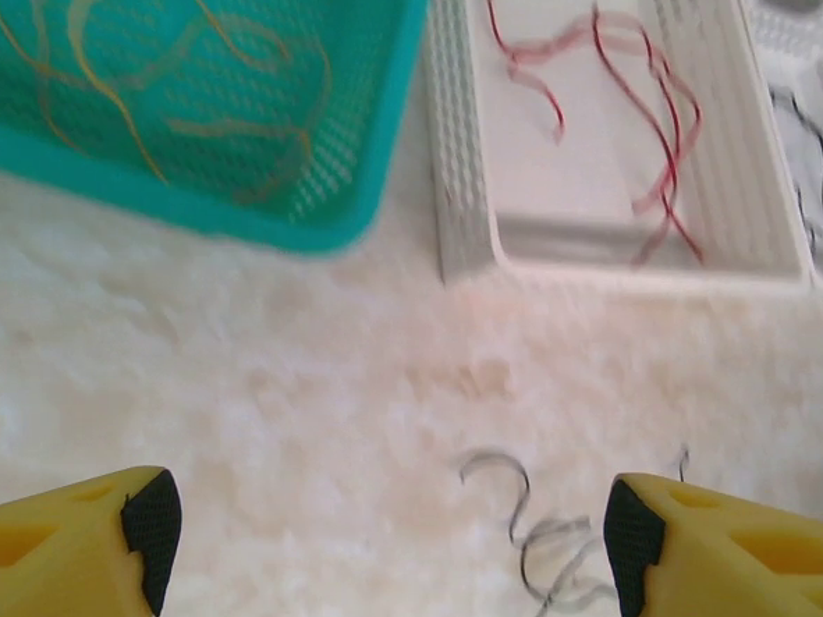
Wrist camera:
To back off from the teal basket seen at (255, 73), should the gripper slide right or left? Answer: Right.
To get to the teal basket seen at (255, 73), must the white basket seen at (513, 216) move right or left in the picture? Answer: Left.
Image-space vertical direction needed to move the teal basket seen at (255, 73) onto the white basket seen at (513, 216): up or down? Answer: Down.
